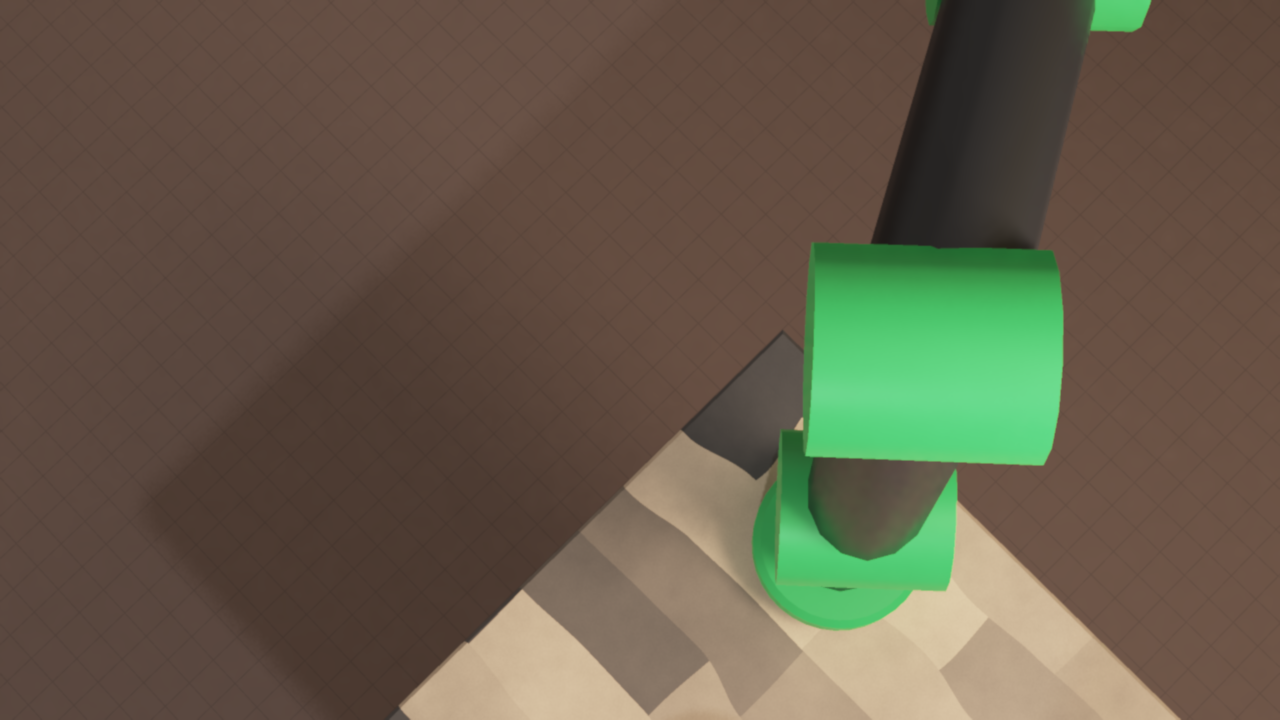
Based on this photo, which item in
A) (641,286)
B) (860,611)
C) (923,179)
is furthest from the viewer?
(641,286)

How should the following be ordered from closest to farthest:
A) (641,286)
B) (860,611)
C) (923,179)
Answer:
1. (923,179)
2. (860,611)
3. (641,286)

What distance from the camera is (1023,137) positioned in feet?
2.141

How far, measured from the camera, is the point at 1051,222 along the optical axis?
1797 mm

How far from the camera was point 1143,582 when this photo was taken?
1.737 m

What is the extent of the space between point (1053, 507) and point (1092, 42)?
1.412ft

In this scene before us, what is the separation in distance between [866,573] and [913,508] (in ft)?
0.374

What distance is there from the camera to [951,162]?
0.644m

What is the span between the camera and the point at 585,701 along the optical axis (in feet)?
3.462

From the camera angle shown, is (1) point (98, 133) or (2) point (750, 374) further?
(1) point (98, 133)

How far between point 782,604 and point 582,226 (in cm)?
82.9

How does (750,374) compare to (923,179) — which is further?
(750,374)

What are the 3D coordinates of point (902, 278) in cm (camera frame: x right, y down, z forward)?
(8.1, -2.5, 61.1)

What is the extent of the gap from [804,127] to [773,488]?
833 mm

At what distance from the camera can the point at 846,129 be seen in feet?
5.967

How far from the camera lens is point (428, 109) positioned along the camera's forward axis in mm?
1835

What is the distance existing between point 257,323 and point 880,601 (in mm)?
924

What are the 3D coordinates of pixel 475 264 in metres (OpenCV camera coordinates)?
(-0.149, -0.087, 1.808)

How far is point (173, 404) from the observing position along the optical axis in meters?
1.794

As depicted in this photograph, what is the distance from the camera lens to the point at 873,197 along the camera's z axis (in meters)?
1.806

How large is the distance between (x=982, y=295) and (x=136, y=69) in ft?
4.570

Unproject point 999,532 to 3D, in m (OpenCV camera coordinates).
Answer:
(0.316, 0.151, 1.749)

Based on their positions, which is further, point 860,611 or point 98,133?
point 98,133
